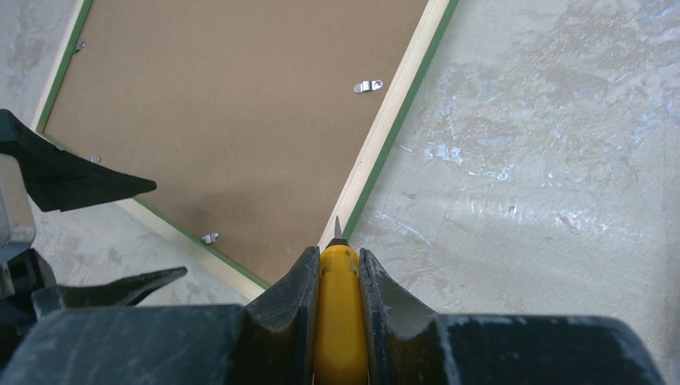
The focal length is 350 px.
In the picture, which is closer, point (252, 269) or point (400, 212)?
point (400, 212)

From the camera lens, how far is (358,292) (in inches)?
4.37

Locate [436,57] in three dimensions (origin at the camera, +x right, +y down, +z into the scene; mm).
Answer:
(70, -109, 269)

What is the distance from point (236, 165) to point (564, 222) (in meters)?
0.26

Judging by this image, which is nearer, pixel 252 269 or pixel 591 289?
pixel 591 289

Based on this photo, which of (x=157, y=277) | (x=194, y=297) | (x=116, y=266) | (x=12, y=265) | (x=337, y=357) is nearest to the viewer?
(x=337, y=357)

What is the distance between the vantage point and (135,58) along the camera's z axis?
1.254 feet

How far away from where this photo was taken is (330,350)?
0.09m

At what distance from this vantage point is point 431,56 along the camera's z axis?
0.878ft

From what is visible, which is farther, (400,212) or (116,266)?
(116,266)

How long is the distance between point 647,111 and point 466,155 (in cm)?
11.1

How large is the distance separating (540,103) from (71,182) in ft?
1.07

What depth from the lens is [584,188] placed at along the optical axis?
0.740ft

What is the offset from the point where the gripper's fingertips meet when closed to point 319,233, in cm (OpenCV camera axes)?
(-2.0, 0.3, 13.4)

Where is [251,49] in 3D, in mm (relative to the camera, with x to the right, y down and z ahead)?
(-89, -138, 323)

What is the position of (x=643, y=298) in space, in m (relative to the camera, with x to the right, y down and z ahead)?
(0.181, 0.062, 0.209)

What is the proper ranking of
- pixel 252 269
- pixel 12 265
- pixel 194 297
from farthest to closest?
1. pixel 194 297
2. pixel 252 269
3. pixel 12 265

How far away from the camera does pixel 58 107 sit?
0.43 metres

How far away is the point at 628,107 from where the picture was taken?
22.0 cm

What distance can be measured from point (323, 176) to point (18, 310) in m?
0.20

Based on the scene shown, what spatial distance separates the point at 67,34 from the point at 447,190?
502 millimetres

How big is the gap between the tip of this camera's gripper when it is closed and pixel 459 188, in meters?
0.14

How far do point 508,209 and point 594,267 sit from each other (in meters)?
0.06

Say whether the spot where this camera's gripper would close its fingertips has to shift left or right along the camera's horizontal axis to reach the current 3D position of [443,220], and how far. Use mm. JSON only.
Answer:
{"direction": "right", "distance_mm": 73}

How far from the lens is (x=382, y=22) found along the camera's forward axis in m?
0.28

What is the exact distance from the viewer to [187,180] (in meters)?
0.34

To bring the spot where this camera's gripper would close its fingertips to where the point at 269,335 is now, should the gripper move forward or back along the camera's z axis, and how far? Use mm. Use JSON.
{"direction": "back", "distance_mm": 103}
